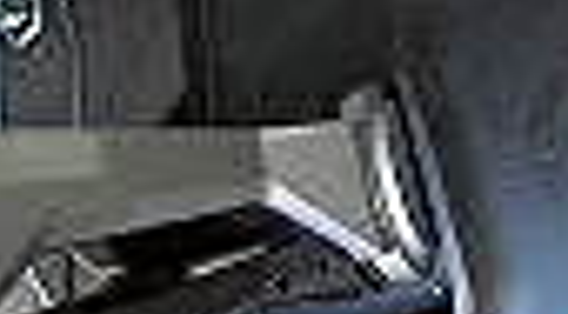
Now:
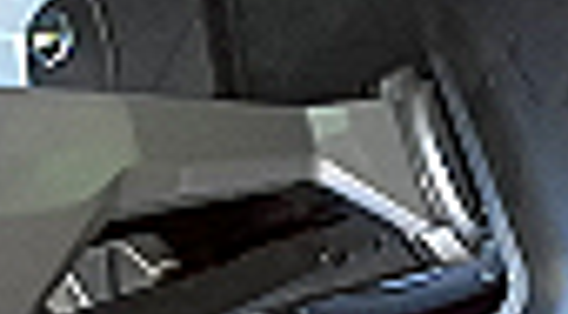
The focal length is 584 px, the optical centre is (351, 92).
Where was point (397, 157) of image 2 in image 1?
[352, 180]
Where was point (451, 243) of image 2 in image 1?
[401, 269]
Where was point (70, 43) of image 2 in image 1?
[39, 26]
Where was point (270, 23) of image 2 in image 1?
[244, 21]
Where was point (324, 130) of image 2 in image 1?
[277, 153]
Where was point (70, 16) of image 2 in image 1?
out of view
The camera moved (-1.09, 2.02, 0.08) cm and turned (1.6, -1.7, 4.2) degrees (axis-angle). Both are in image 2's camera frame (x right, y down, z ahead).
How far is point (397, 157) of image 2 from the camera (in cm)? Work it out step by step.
Same point in image 1: (352, 180)
Lens distortion: small
Corrected for the turn = (352, 180) rotated by (-1.6, 1.7, -4.2) degrees = (376, 196)
Parallax in y = 196 - 157 = 39 px
Pixels from centre = 196 - 92 = 104 px
Depth = (focal length * move down - pixels from centre * move ahead) / parallax = (584 * 2.02 - 104 * 0.08) / 39 = (1179.68 - 8.32) / 39 = 1171.36 / 39 = 30.0 cm
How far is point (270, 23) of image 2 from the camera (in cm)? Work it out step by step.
Same point in image 1: (244, 21)
Lens distortion: small
Corrected for the turn = (244, 21) rotated by (-1.6, 1.7, -4.2) degrees = (258, 45)
Parallax in y = 45 - 23 = 22 px
Pixels from centre = 45 - 92 = -47 px
Depth = (focal length * move down - pixels from centre * move ahead) / parallax = (584 * 2.02 - (-47) * 0.08) / 22 = (1179.68 - (-3.76)) / 22 = 1183.44 / 22 = 53.8 cm
